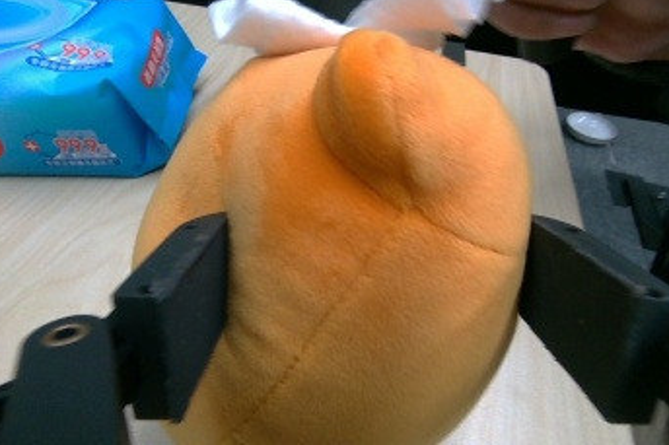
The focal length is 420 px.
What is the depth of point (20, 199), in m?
0.226
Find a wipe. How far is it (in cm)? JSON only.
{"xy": [59, 70], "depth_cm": 20.6}
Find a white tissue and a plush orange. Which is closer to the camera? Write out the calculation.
White tissue: pixel (422, 8), depth ≈ 10.7 cm
Plush orange: pixel (352, 150), depth ≈ 7.1 cm
Depths: 7.1 < 10.7
Closer: plush orange
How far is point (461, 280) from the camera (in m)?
0.069
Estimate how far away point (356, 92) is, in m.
0.068
